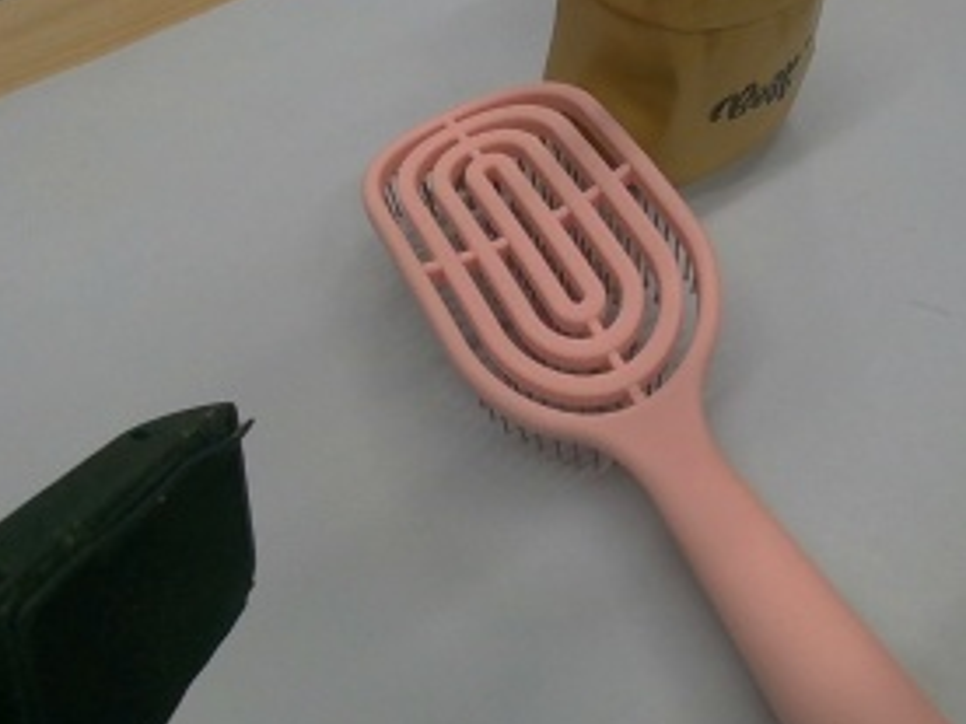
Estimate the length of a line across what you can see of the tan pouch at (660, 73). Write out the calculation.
Actual span ≈ 7.7 cm
Endpoints: (547, 73), (803, 73)
Span in pixels = 803 − 547 = 256 px
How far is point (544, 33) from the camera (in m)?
0.288
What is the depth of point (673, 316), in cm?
18.7
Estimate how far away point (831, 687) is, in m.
0.148
